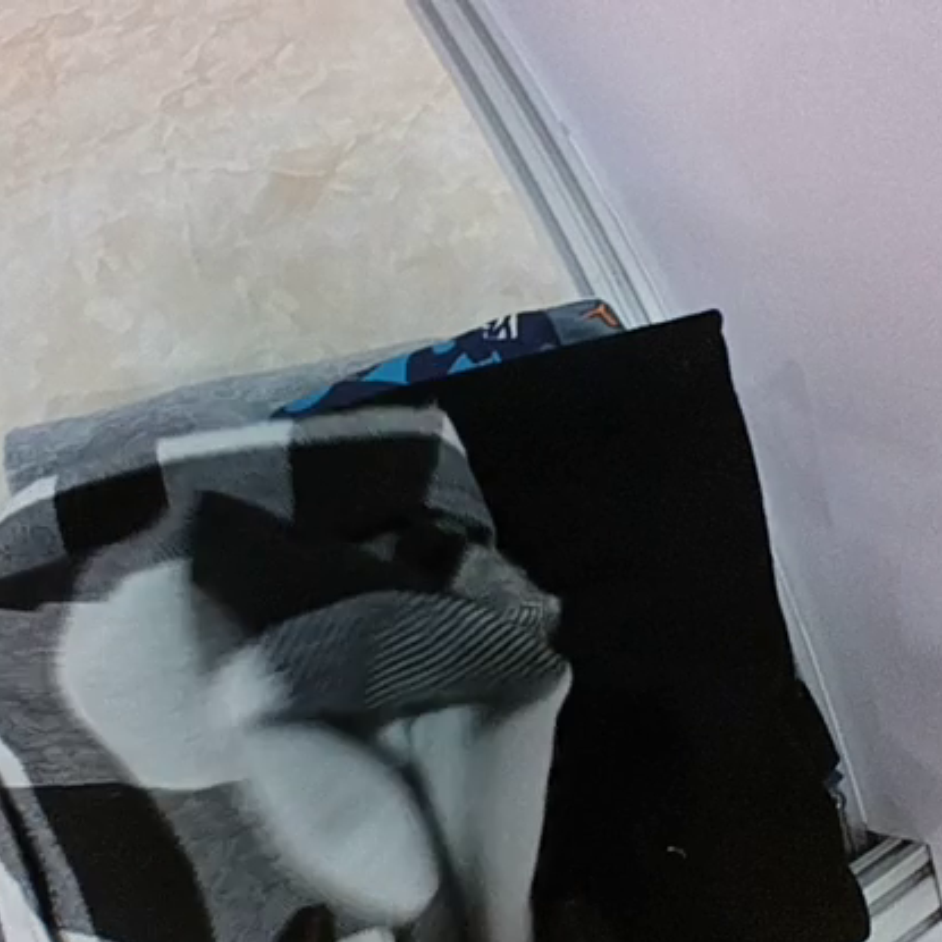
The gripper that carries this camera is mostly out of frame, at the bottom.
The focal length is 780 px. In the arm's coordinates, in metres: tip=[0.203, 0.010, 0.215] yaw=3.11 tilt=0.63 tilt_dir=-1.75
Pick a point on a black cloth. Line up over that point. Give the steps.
Black cloth: pixel (693, 829)
Where the gripper would land: (383, 774)
Gap right in the image ≈ 0.087 m
Gap up in the image ≈ -0.011 m
Image right, in the arm's axes = (cos(yaw), sin(yaw)) = (cos(3.11), sin(3.11)) = (-1.000, 0.032)
Image up, in the arm's axes = (-sin(yaw), cos(yaw)) = (-0.032, -1.000)
Move = gap right × image right + gap up × image up = 0.087 × (-1.000, 0.032) + (-0.011) × (-0.032, -1.000) = (-0.087, 0.014) m
New position = tip + move = (0.203, 0.010) + (-0.087, 0.014) = (0.116, 0.024) m
Length of the move = √((-0.087)² + 0.014²) = 0.088 m
Lined up already (within 0.02 m)? 0.088 ≥ 0.02, so no
